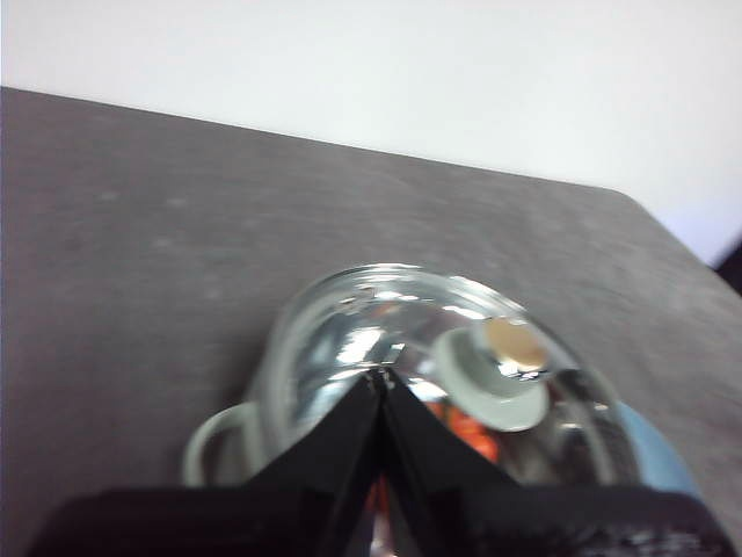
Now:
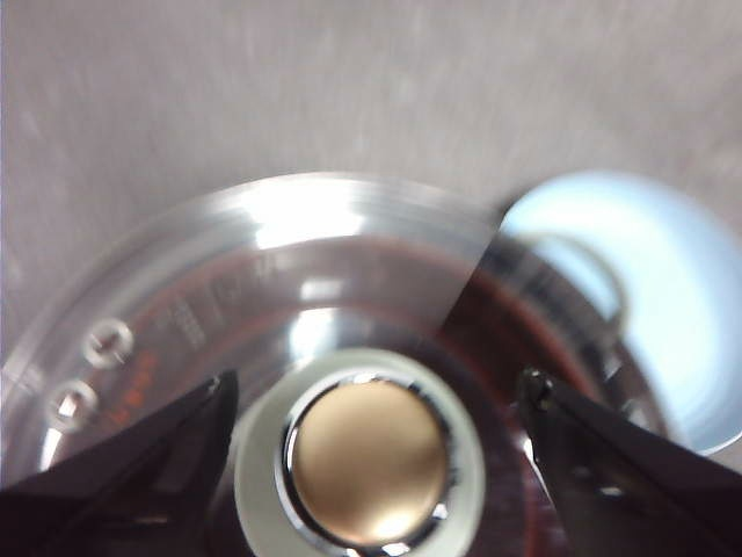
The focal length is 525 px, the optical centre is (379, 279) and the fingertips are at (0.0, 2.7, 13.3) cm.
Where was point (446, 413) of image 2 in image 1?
[547, 349]
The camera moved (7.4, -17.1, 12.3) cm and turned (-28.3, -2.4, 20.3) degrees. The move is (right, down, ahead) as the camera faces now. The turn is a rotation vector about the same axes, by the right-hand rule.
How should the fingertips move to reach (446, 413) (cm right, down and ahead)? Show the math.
Match in image 1: (547, 349)
Lens distortion: small
Without the rotation = (547, 349) rotated by (28.3, 2.4, -20.3) degrees = (554, 8)
Shift in y = 8 − 413 = -405 px
Pixels from centre = 8 − 279 = -271 px
Depth = (focal length × move down − pixels from centre × move ahead) / shift = (525 × (-17.1) − (-271) × 12.3) / (-405) = (-8977.5 − (-3333.3)) / (-405) = -5644.2 / (-405) = 13.9 cm
Right of the camera = (x − centre x) × depth / focal length = (446 − 379) × 13.9 / 525 = 1.8 cm
Down from the camera = (y − centre y) × depth / focal length = (413 − 279) × 13.9 / 525 = 3.5 cm
Offset = (right, down, depth) − fingertips = (1.8, 3.5, 13.9) − (0.0, 2.7, 13.3) = (1.8, 0.8, 0.6) cm
Between the fingers? maybe
